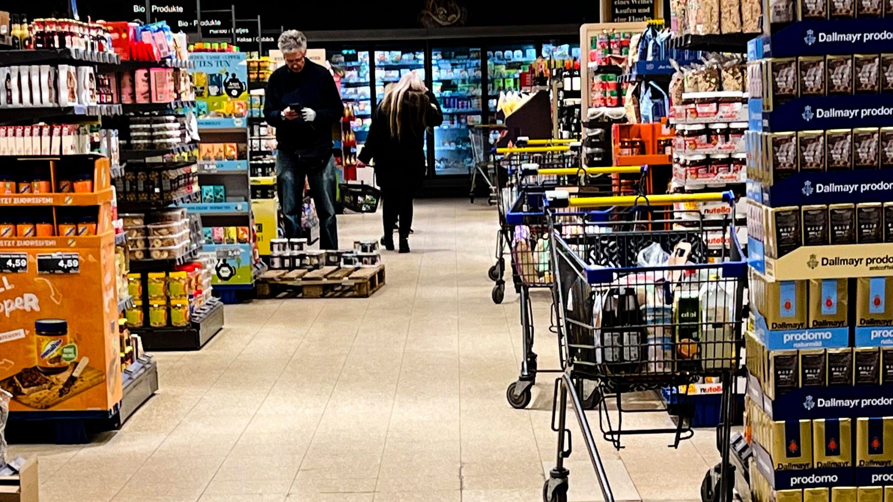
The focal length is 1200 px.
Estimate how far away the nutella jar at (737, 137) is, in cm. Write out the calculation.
Edges: (738, 122), (736, 152)
Real size ≈ 14.3 cm
Size in the image = √((738 - 736)² + (152 - 122)²) = 30 px
Depth = focal length · real size / size in the image = 1200 · 14.3 / 30 = 572.0 cm
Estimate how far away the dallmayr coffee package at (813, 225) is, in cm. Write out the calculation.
Edges: (814, 205), (816, 245)
Real size ≈ 11.2 cm
Size in the image = √((816 - 814)² + (245 - 205)²) = 40 px
Depth = focal length · real size / size in the image = 1200 · 11.2 / 40 = 336.0 cm
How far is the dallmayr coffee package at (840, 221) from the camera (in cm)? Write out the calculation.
Edges: (842, 204), (843, 244)
Real size ≈ 11.3 cm
Size in the image = √((843 - 842)² + (244 - 204)²) = 40 px
Depth = focal length · real size / size in the image = 1200 · 11.3 / 40 = 339.0 cm
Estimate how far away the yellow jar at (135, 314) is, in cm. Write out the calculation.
Edges: (134, 303), (134, 328)
Real size ≈ 14.9 cm
Size in the image = 328 - 303 = 25 px
Depth = focal length · real size / size in the image = 1200 · 14.9 / 25 = 715.2 cm
